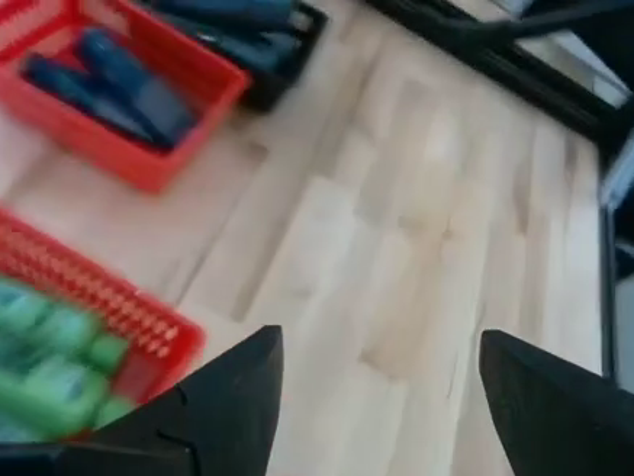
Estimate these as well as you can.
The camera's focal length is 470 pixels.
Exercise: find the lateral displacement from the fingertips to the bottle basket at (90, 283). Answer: 14.6 cm left
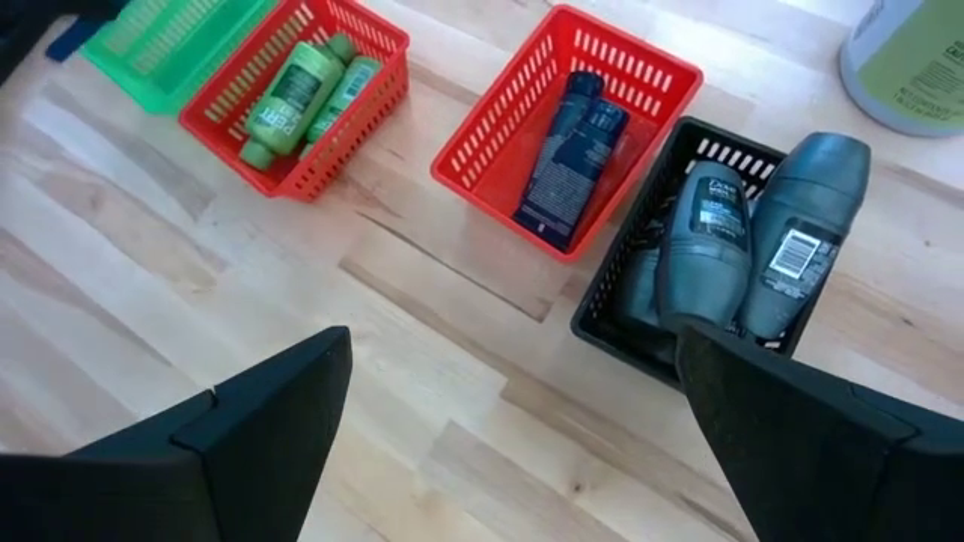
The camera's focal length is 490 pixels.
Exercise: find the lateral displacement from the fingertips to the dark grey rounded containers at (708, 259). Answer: 10.4 cm right
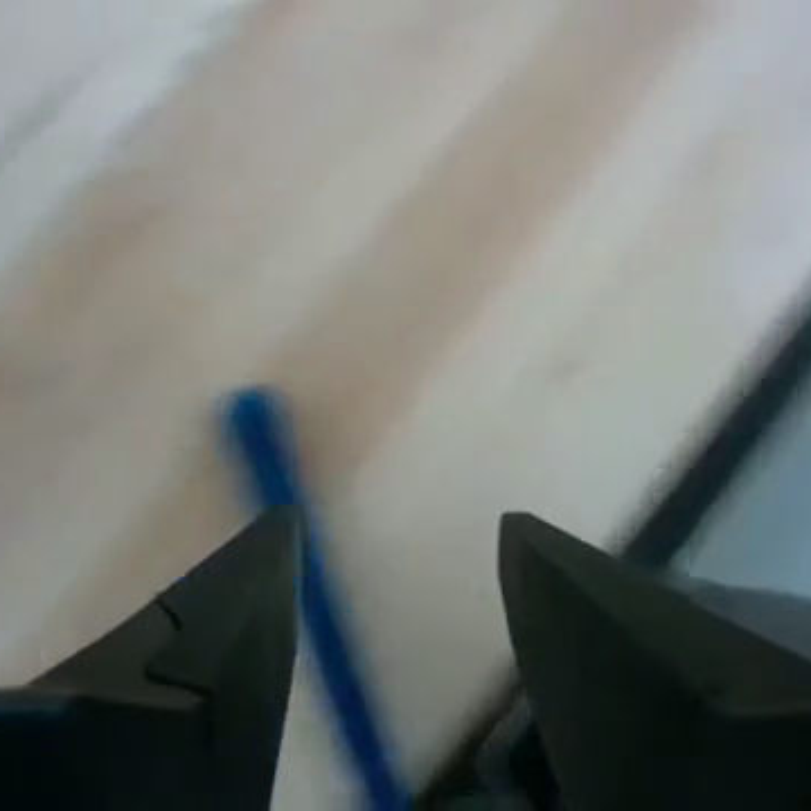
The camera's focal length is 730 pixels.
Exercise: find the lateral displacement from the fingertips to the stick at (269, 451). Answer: 2.2 cm left
